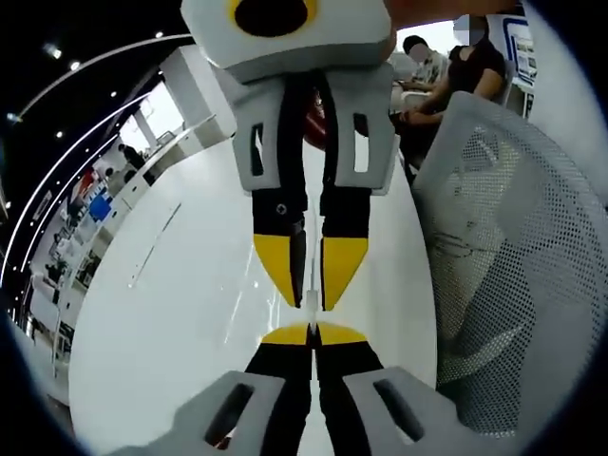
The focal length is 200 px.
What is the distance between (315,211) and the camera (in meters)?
0.31

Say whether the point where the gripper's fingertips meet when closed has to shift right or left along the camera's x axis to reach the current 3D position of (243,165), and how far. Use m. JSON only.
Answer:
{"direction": "left", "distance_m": 0.032}

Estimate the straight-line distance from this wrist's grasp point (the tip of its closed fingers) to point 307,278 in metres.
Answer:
0.11

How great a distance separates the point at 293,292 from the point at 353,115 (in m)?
0.10

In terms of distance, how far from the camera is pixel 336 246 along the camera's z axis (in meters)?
0.10

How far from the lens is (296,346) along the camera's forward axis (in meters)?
0.08

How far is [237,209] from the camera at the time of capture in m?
0.38

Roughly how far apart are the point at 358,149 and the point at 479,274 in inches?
13.40

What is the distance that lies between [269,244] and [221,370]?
19.2 cm

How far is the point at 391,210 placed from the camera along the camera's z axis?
265mm

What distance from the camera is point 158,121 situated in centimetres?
390.8

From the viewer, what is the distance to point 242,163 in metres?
0.10

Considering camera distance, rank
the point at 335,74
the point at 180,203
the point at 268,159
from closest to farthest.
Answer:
the point at 335,74
the point at 268,159
the point at 180,203

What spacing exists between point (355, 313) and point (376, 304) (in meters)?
0.02

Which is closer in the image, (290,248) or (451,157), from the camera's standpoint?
(290,248)

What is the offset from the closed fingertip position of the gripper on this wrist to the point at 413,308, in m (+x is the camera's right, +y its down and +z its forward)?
(0.108, 0.029, 0.048)

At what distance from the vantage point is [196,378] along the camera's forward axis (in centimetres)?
17.2

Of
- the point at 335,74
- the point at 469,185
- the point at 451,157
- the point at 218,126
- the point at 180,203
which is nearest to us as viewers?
the point at 335,74

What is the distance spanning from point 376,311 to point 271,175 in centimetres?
16.6

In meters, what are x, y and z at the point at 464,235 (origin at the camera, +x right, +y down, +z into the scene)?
(0.182, 0.007, 0.186)

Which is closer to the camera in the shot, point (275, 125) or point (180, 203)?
point (275, 125)

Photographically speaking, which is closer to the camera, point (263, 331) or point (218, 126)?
point (263, 331)

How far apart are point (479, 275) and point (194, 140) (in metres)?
3.70

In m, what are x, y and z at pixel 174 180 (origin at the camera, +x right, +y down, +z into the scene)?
(-0.597, -0.213, 0.724)

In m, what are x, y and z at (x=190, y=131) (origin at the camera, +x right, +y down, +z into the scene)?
(-1.994, -1.634, 2.644)

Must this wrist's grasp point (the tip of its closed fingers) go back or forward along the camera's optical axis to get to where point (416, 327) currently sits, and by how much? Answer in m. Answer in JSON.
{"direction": "forward", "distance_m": 0.035}

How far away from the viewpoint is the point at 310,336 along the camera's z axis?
0.315 feet
